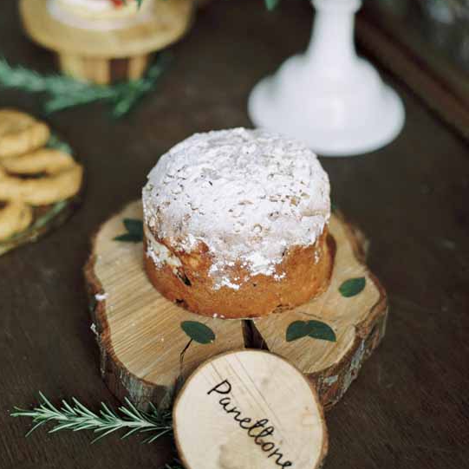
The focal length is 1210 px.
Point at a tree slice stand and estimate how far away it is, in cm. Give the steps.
Location: (163, 338)
Endpoints: (93, 320), (384, 325)
Size in pixels = √((384 − 93)² + (325 − 320)²) = 291 px
Actual size ≈ 24.2 cm
Distance = focal length × actual size ÷ size in pixels = 1210 × 24.2 ÷ 291 = 100.6 cm
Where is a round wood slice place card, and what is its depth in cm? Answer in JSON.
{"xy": [250, 431], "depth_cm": 92.2}
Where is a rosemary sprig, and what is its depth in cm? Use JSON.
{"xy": [74, 87], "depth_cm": 134.6}
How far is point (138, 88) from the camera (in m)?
1.353
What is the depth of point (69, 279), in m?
1.116
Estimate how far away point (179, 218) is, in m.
0.974
